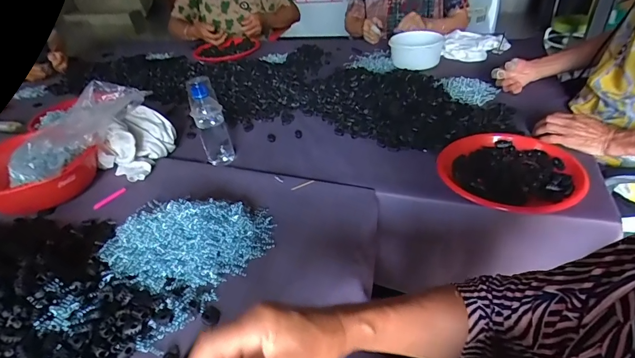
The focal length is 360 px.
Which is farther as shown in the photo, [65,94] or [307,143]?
[65,94]

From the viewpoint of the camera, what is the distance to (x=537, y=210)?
553 mm

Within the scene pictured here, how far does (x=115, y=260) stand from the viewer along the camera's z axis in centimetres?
51.3

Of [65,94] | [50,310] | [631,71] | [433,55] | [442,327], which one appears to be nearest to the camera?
[442,327]

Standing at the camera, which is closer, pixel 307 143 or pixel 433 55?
pixel 307 143

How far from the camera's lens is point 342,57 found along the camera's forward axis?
51.02 inches

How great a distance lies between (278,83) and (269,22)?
0.838 meters

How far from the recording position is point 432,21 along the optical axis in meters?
1.393

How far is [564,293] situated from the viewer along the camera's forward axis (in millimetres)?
282

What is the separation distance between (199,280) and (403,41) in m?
0.942

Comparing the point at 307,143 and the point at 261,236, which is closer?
the point at 261,236

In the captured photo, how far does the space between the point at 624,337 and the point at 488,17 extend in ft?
8.435

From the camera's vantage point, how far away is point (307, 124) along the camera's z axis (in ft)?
3.009

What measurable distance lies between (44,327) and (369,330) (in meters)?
0.380

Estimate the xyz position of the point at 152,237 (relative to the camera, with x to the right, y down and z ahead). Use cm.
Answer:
(-23.9, 8.4, 51.7)

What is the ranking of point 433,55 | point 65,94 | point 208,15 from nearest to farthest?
point 433,55 < point 65,94 < point 208,15

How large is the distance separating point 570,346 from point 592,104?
690 millimetres

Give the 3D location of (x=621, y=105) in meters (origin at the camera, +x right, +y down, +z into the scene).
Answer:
(0.597, -0.145, 0.702)

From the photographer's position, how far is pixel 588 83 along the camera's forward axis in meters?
0.770

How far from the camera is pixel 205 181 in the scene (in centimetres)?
72.3

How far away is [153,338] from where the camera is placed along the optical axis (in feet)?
1.457

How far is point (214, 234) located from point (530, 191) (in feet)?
1.690

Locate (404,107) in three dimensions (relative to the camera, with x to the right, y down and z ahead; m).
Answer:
(0.217, -0.179, 0.895)
